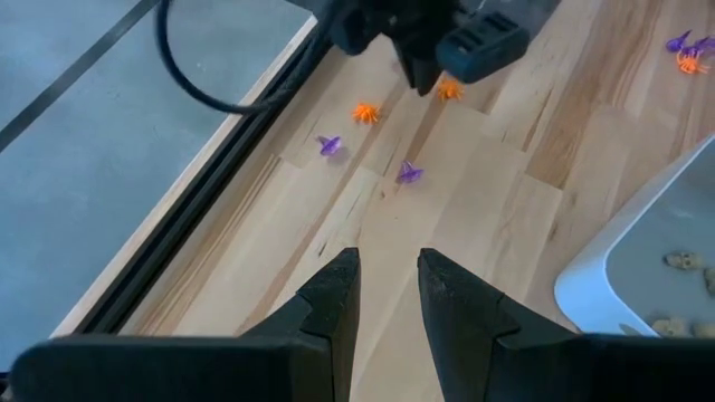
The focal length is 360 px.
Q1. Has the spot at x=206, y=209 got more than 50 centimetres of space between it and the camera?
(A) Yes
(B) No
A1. (B) No

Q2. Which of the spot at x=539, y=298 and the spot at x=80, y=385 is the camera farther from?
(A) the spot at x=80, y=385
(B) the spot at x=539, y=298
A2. (B) the spot at x=539, y=298

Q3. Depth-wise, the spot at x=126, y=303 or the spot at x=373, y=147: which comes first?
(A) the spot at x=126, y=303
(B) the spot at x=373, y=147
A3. (A) the spot at x=126, y=303

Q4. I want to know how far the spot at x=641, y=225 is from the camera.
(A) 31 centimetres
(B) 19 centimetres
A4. (A) 31 centimetres

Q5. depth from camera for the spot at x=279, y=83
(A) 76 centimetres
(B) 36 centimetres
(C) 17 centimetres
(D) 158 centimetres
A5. (B) 36 centimetres

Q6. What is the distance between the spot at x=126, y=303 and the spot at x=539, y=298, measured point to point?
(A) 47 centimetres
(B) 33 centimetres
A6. (B) 33 centimetres

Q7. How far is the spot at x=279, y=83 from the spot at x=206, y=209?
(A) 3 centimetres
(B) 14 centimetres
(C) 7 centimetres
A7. (B) 14 centimetres

